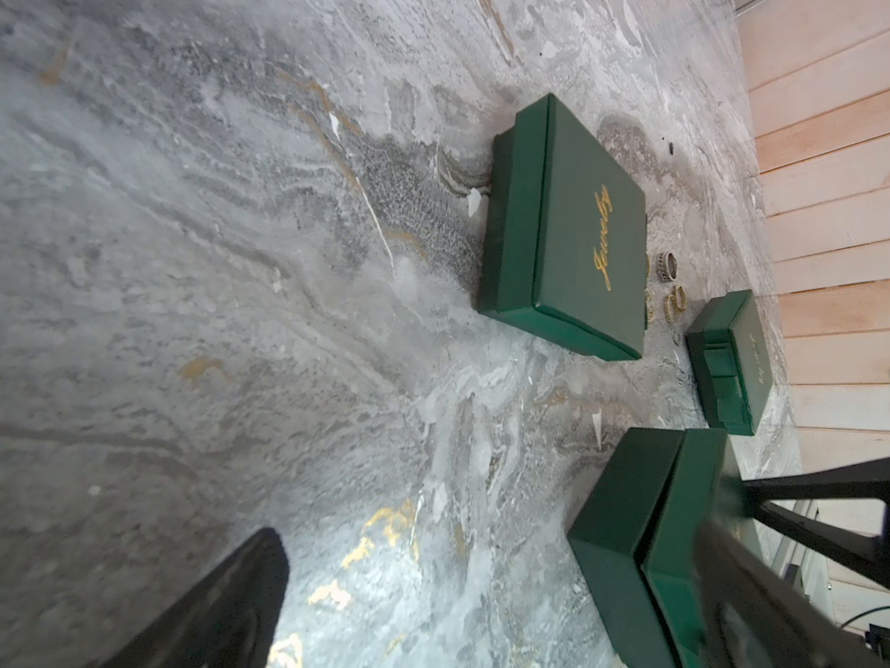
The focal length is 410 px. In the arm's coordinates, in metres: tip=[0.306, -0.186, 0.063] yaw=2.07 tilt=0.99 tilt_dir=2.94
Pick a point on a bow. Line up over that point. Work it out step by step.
Bow: pixel (732, 367)
Where the gripper would land: (379, 508)
Error right in the image ≈ 0.265 m
Error up in the image ≈ 0.057 m
Image right, in the arm's axes = (cos(yaw), sin(yaw)) = (cos(2.07), sin(2.07)) = (-0.479, 0.878)
Image up, in the arm's axes = (-sin(yaw), cos(yaw)) = (-0.878, -0.479)
Move = error right * image right + error up * image up = 0.265 * (-0.479, 0.878) + 0.057 * (-0.878, -0.479) = (-0.177, 0.205) m
New position = tip + move = (0.306, -0.186) + (-0.177, 0.205) = (0.129, 0.019) m
Length of the move = sqrt((-0.177)^2 + 0.205^2) = 0.271 m
Lined up already (within 0.02 m)? 0.271 >= 0.02, so no
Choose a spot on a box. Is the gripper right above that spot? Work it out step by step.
Box: pixel (614, 544)
Where the gripper would land: (379, 508)
Error right in the image ≈ 0.103 m
Error up in the image ≈ -0.026 m
Image right, in the arm's axes = (cos(yaw), sin(yaw)) = (cos(2.07), sin(2.07)) = (-0.479, 0.878)
Image up, in the arm's axes = (-sin(yaw), cos(yaw)) = (-0.878, -0.479)
Move = error right * image right + error up * image up = 0.103 * (-0.479, 0.878) + (-0.026) * (-0.878, -0.479) = (-0.027, 0.103) m
New position = tip + move = (0.306, -0.186) + (-0.027, 0.103) = (0.279, -0.083) m
Length of the move = sqrt((-0.027)^2 + 0.103^2) = 0.106 m
Lined up (within 0.02 m)? 0.106 >= 0.02, so no
